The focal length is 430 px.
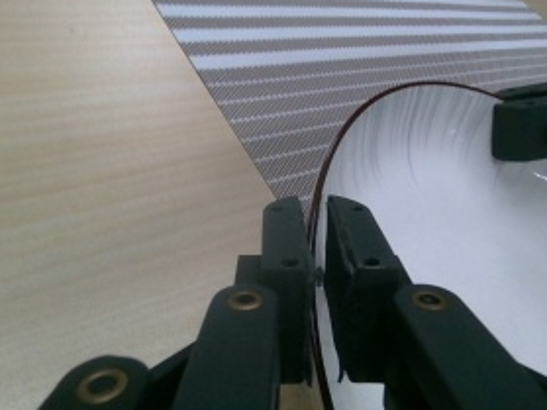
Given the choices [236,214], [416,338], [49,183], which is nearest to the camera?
[416,338]

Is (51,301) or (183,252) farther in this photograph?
(183,252)

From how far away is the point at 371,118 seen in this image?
0.158 meters

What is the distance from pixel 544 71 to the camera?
0.390m

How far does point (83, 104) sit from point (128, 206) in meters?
0.055

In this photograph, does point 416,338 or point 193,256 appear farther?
point 193,256

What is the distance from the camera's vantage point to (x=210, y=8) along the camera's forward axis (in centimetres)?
25.9

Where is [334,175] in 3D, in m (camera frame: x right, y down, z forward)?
(0.020, -0.010, 0.144)

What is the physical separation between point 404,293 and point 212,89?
0.565 feet

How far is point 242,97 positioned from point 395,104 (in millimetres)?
88

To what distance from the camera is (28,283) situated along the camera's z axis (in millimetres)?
134

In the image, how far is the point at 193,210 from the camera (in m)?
0.171

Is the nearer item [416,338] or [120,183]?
[416,338]

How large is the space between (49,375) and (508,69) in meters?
0.395

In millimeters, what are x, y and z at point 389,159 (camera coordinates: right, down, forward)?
(45, -18, 167)

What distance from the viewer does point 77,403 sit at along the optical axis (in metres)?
0.053

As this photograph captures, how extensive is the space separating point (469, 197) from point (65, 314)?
16.2 cm

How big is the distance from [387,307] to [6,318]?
0.114 metres

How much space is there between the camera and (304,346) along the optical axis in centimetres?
7.9

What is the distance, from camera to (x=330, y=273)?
0.088 m

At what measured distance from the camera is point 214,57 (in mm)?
233

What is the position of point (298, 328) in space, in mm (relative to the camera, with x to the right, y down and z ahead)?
(5, 23, 78)

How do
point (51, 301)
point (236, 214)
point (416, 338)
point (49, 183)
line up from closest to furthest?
point (416, 338) < point (51, 301) < point (49, 183) < point (236, 214)
